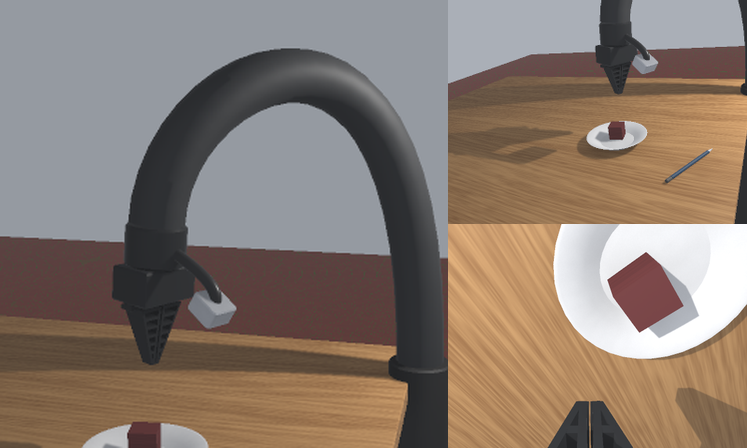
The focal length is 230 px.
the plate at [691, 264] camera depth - 0.170 metres
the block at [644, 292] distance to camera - 0.143 metres
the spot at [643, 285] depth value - 0.140 metres
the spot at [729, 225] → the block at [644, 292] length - 0.072 metres
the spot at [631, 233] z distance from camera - 0.155 metres
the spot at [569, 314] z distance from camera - 0.167 metres
